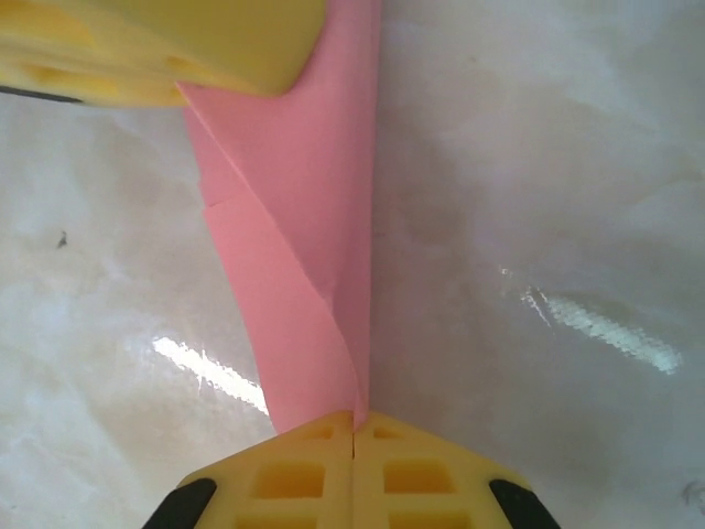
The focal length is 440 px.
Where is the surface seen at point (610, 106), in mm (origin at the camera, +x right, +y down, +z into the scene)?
(53, -33, 88)

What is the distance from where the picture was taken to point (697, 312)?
89mm

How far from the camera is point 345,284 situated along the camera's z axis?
0.075 metres

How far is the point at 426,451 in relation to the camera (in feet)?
0.235

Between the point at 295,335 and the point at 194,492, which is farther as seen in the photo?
the point at 295,335

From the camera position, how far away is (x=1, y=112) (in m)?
0.111

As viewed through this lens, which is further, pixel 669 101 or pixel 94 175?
pixel 94 175

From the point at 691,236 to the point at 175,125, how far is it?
0.117m

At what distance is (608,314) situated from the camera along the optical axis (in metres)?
0.092

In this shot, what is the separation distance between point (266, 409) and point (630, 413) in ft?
0.273

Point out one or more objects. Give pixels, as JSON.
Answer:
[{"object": "paper", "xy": [297, 220]}]

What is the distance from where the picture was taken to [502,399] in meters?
0.097

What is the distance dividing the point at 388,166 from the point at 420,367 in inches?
1.81

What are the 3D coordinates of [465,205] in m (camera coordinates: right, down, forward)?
(0.025, -0.014, 0.094)

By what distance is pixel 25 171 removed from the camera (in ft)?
0.367

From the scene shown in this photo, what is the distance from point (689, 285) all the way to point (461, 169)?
0.053m

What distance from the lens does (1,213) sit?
0.114 meters

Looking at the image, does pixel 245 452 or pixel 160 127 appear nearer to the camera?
pixel 245 452
